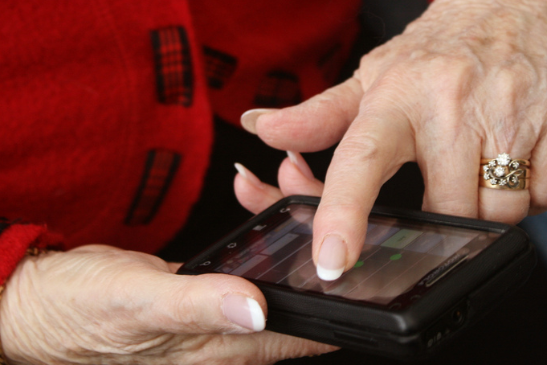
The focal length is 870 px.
(1) Taking depth into account, what's the distance between the smartphone at x=383, y=282 and the ring with gemstone at x=504, y=173?
Solution: 2.8 in.
(2) Depth to the smartphone at x=383, y=282, please.
Solution: 11.6 in.
(3) How wide must the gripper open to fit around the ring with gemstone at x=504, y=173?
Solution: 0.7 in.
(4) The phone screen at x=375, y=266 is how far from the camera?
Solution: 12.2 in.
(5) The phone screen at x=375, y=266 length?
Solution: 4.4 in.
